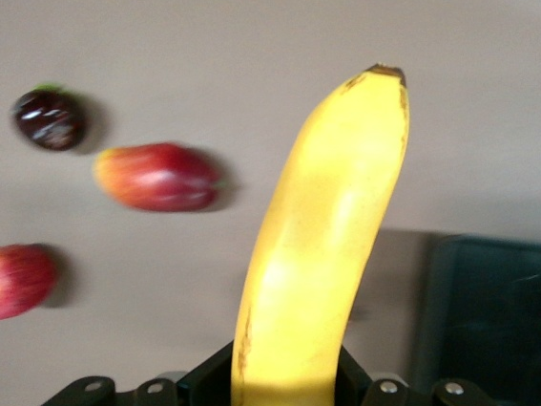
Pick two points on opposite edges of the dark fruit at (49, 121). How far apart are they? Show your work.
Actual size ~ 5.4 cm
Edges: (49, 90), (49, 149)
Size in the image = 149 - 90 = 59 px
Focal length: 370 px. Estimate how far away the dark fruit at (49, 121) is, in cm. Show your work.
Distance = focal length * actual size / size in the image = 370 * 5.4 / 59 = 33.9 cm
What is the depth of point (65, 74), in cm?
37.9
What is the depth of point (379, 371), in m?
0.39
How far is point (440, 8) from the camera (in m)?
0.34
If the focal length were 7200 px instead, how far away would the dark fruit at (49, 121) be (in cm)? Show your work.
Distance = focal length * actual size / size in the image = 7200 * 5.4 / 59 = 659.0 cm
